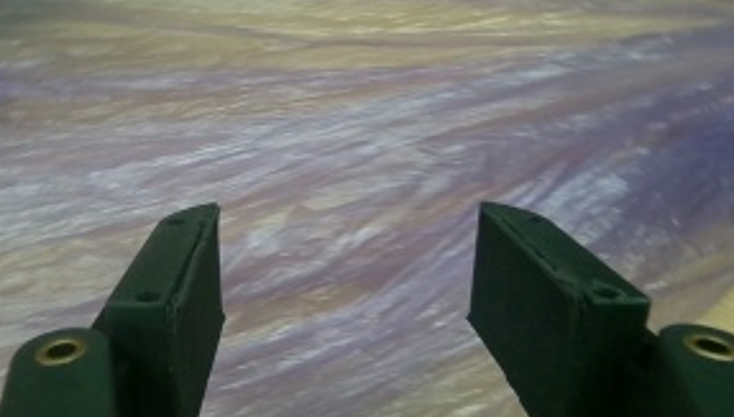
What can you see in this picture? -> I see shiny, wrinkled, see-through purplish material filling most of the view, with a dark gripper finger on each side at the bottom.
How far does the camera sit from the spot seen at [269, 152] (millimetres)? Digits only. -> 186
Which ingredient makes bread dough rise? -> Yeast
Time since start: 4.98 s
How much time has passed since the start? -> 4.98 seconds
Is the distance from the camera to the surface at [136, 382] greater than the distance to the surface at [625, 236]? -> nope
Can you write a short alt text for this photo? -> Two dark gripper fingers in front of a crinkled, translucent purple sheet.
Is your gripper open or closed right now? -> It's open
